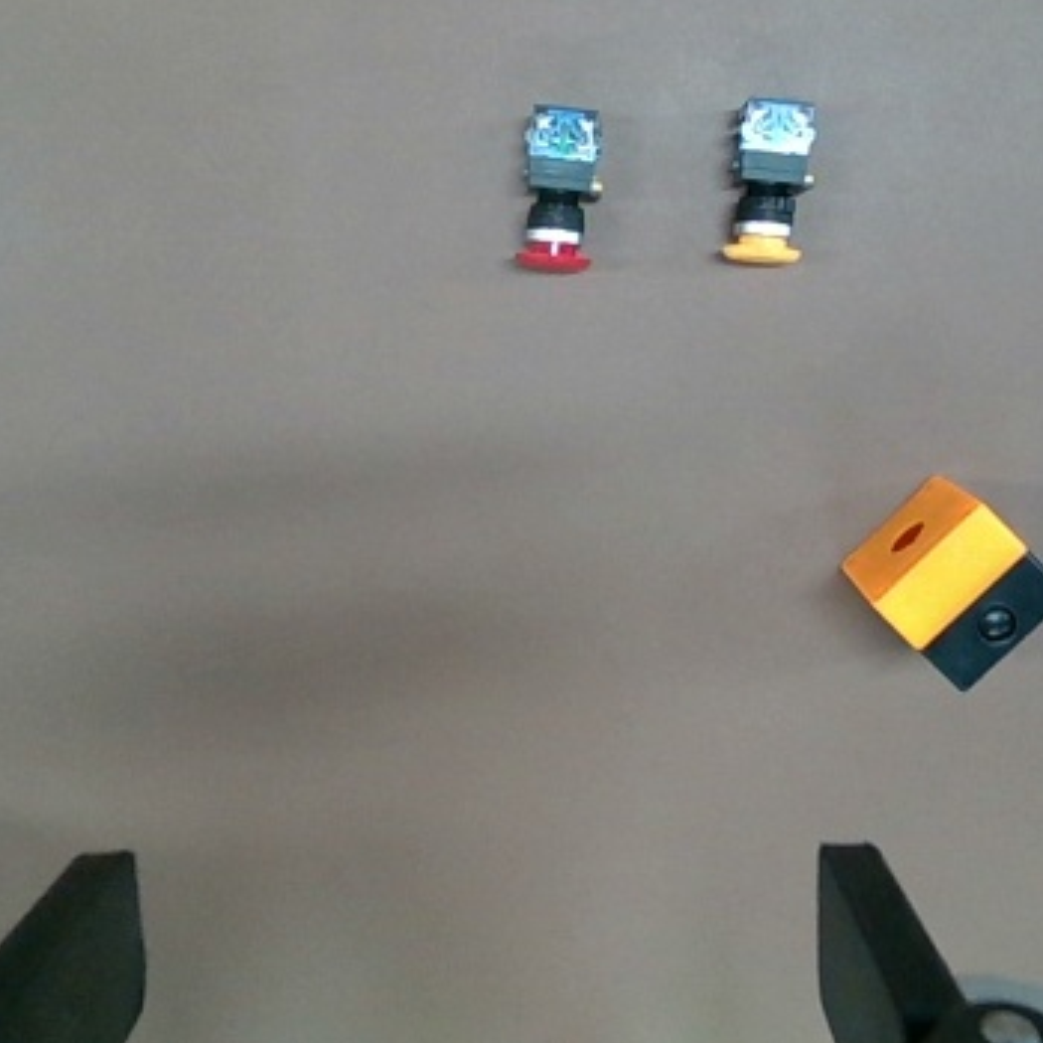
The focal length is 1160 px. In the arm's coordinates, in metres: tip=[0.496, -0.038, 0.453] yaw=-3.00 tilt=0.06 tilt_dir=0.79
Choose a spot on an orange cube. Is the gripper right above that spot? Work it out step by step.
Orange cube: at (949, 579)
Going straight down, the gripper lands at: (568, 430)
Error right in the picture ~ 0.185 m
Error up in the picture ~ -0.064 m
Picture right, in the arm's axes = (cos(yaw), sin(yaw)) = (cos(-3.00), sin(-3.00)) = (-0.990, -0.141)
Picture up, in the arm's axes = (-sin(yaw), cos(yaw)) = (0.141, -0.990)
Move = error right * picture right + error up * picture up = 0.185 * (-0.990, -0.141) + (-0.064) * (0.141, -0.990) = (-0.192, 0.037) m
New position = tip + move = (0.496, -0.038) + (-0.192, 0.037) = (0.304, -0.001) m
Length of the move = sqrt((-0.192)**2 + 0.037**2) = 0.196 m
Lined up (within 0.02 m)? 0.196 >= 0.02, so no
